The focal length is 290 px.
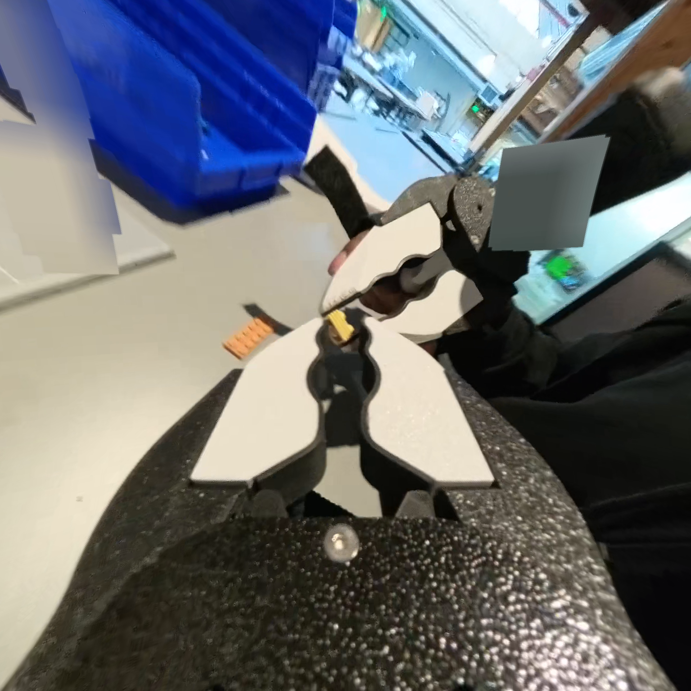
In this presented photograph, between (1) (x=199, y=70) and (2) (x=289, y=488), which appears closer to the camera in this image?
(2) (x=289, y=488)

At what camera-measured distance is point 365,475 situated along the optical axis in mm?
77

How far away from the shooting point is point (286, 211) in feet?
1.22

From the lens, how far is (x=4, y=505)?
0.361ft

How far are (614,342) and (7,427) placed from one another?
454 mm

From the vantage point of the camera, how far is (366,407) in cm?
8.0

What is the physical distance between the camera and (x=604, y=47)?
3566mm

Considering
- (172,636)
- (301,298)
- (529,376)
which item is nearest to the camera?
(172,636)

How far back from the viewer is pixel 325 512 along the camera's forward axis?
0.578 feet

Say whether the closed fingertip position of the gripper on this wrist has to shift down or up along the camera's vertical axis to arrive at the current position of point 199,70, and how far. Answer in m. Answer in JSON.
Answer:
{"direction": "up", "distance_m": 0.328}

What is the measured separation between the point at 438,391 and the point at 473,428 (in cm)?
1.5

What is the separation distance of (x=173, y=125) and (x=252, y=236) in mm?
104

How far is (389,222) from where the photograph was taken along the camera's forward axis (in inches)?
6.15

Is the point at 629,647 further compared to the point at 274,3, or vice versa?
the point at 274,3

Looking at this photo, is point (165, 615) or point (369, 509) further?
point (369, 509)

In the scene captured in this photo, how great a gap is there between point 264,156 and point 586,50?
6.18 meters

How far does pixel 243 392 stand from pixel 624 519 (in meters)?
0.24

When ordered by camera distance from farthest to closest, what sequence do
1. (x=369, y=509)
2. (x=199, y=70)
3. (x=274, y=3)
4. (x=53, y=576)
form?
(x=274, y=3) > (x=199, y=70) > (x=369, y=509) > (x=53, y=576)

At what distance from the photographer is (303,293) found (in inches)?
11.50

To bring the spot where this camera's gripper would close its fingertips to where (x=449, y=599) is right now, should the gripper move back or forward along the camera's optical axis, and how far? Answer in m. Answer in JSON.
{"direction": "back", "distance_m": 0.100}

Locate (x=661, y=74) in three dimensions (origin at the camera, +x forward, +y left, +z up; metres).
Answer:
(0.112, -0.121, 0.104)

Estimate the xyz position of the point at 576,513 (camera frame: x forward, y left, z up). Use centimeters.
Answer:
(5.7, -4.5, -3.3)

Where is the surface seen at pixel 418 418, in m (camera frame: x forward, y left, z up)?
(0.077, -0.019, -0.019)

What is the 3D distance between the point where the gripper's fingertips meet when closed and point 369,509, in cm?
13.2

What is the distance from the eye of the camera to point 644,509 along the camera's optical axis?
0.563 ft

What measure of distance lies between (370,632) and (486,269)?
0.590 feet

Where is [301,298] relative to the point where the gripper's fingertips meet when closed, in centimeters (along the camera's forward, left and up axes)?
(14.2, 4.3, 3.6)
